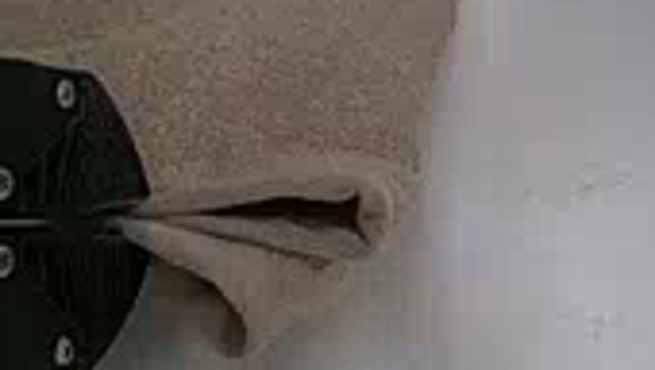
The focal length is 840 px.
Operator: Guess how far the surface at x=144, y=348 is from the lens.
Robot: approximately 22.6 cm
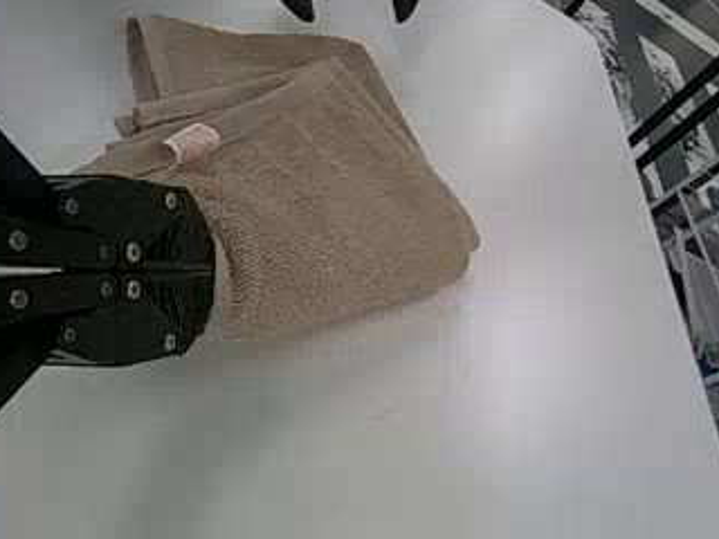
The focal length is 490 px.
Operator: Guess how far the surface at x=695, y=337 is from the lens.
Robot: approximately 157.8 cm
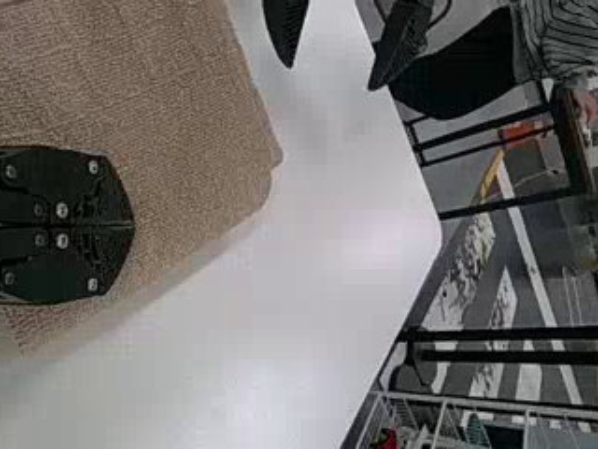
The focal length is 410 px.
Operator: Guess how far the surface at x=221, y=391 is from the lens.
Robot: approximately 26.4 cm
